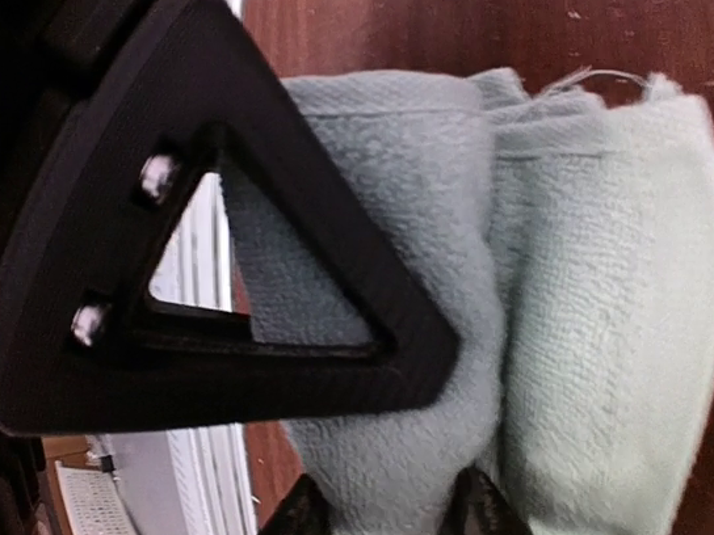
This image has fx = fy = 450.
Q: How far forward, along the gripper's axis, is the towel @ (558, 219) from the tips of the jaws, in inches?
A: around 0.8 inches
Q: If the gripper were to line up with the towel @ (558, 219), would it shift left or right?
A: right
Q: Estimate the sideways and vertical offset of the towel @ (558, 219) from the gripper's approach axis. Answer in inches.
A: 1.3 inches right / 2.3 inches up
